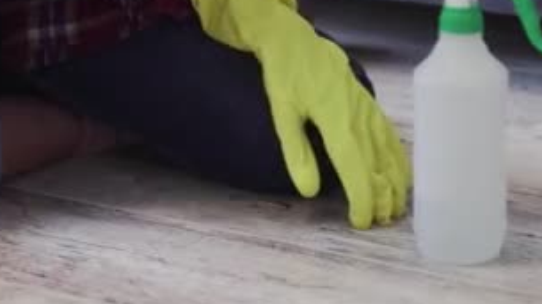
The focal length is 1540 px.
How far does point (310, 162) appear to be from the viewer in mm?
1275

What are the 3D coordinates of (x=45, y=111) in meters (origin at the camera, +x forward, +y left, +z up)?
(1.40, 0.20, 0.04)

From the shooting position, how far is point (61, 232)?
1261mm

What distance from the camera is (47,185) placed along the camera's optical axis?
1.38 m

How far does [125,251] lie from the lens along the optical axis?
3.98 feet

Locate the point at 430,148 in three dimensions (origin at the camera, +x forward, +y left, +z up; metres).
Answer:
(1.15, -0.12, 0.00)

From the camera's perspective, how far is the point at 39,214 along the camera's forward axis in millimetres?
1304

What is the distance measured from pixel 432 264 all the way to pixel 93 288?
26cm

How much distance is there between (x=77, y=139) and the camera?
4.72ft

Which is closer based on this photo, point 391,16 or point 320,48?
point 320,48

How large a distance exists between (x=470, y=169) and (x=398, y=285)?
10cm

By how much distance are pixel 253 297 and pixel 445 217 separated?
0.16m

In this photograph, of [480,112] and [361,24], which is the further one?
[361,24]

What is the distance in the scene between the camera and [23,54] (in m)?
1.37

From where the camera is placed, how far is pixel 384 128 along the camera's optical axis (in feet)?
4.26

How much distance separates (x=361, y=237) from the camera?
1229 mm

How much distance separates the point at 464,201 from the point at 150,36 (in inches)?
14.5

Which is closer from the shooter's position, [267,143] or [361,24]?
[267,143]

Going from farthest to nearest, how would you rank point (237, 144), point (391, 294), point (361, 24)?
1. point (361, 24)
2. point (237, 144)
3. point (391, 294)

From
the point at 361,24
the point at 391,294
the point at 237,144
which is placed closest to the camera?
the point at 391,294

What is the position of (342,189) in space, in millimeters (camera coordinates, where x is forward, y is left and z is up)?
(1349, -62, -33)

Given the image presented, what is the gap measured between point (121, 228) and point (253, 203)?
121 mm

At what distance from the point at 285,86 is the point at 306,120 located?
1.4 inches
